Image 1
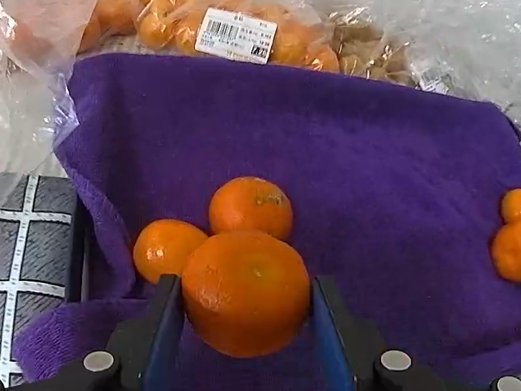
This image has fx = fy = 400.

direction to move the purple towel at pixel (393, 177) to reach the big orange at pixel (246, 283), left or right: left
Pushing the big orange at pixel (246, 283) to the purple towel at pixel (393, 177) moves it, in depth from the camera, farther
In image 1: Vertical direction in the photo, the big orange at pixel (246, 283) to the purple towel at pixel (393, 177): up.
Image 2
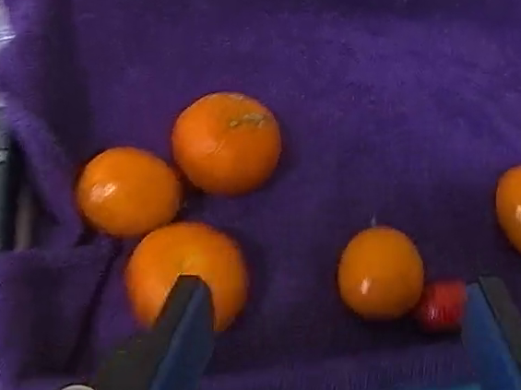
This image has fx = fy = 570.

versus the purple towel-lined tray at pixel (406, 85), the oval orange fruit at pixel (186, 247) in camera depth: closer
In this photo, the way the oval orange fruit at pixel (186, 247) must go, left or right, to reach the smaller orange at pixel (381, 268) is right.
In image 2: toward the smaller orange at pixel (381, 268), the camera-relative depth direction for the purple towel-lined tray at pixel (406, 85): closer
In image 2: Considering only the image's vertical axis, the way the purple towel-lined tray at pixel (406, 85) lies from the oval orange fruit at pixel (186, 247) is up.
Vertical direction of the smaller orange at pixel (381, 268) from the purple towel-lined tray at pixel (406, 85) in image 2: down
